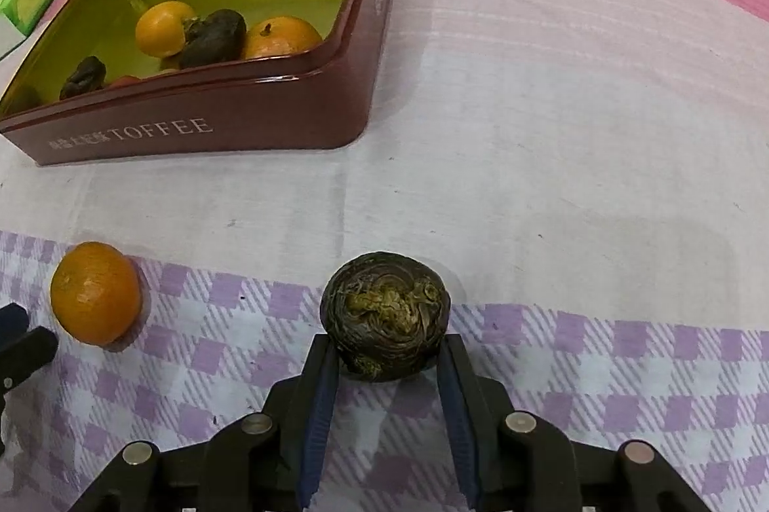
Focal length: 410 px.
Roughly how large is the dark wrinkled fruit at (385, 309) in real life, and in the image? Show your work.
True size ≈ 3.9 cm
Edges: (358, 256), (418, 372)
Apparent size = sqrt((418 - 358)^2 + (372 - 256)^2) = 131 px
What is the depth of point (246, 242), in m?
0.150
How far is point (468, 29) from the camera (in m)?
0.177
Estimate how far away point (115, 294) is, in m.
0.128
